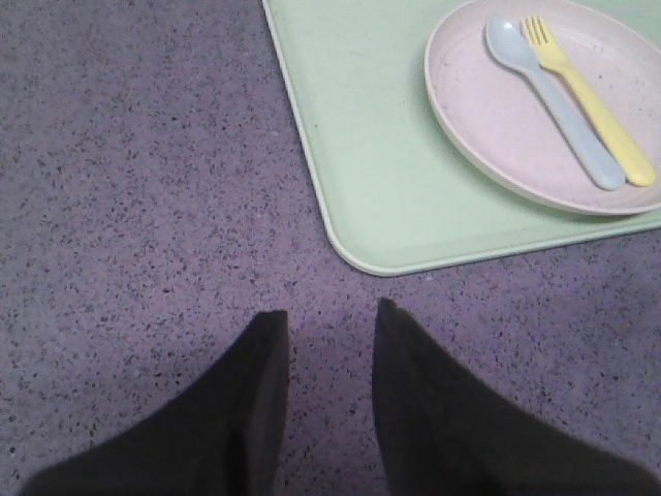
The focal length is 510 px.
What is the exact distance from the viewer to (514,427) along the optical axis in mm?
70

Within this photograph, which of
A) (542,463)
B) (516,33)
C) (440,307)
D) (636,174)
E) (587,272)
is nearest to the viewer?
(542,463)

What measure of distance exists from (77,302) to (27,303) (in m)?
0.023

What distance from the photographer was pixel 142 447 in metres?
0.064

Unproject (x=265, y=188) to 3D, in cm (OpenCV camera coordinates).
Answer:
(-4.0, -2.2, 30.6)

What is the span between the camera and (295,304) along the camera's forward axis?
27.2 centimetres

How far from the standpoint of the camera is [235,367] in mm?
89

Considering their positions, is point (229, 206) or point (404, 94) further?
point (404, 94)

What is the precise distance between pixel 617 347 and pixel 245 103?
268 mm

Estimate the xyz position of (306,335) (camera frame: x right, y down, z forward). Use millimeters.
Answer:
(-13, 58, 265)

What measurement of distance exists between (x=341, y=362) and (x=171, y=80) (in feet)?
0.705

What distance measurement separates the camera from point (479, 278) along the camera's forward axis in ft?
0.966

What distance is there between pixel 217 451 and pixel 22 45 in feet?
1.182

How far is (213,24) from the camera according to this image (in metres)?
0.370

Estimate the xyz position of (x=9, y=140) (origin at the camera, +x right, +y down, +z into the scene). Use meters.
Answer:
(-0.188, -0.050, 0.298)

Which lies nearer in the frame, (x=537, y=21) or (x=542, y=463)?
(x=542, y=463)

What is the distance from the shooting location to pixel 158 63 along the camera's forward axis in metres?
0.344

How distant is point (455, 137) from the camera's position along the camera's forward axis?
0.308 metres

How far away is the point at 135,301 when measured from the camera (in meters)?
0.262

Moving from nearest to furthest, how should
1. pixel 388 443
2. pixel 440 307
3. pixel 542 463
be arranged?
pixel 542 463
pixel 388 443
pixel 440 307

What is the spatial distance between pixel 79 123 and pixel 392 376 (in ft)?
0.934

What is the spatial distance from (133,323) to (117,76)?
0.170 metres

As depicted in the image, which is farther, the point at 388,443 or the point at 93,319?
the point at 93,319
